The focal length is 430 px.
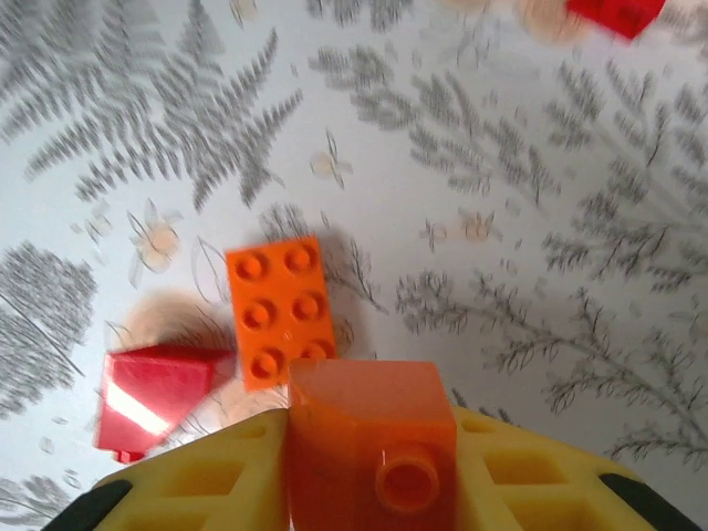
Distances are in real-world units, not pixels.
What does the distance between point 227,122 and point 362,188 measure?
59 millimetres

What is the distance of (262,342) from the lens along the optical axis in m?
0.14

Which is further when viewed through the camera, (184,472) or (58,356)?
(58,356)

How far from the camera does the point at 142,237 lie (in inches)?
6.48

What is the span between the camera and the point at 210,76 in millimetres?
171

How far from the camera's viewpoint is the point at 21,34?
0.562 ft

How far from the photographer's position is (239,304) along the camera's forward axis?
0.14 metres

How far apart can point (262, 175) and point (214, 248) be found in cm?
3.4

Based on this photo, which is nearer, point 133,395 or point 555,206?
point 133,395

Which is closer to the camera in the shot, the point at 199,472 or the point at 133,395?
the point at 199,472

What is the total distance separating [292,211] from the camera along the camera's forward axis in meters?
0.17

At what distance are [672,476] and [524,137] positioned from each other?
13.9cm

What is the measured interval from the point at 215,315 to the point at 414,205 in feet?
0.28

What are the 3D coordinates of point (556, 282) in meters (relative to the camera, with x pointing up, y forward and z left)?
(-0.007, 0.165, -0.077)

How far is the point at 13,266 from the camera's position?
0.16 metres

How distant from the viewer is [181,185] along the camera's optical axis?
0.17m

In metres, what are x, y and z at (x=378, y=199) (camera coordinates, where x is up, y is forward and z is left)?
(0.025, 0.167, -0.008)
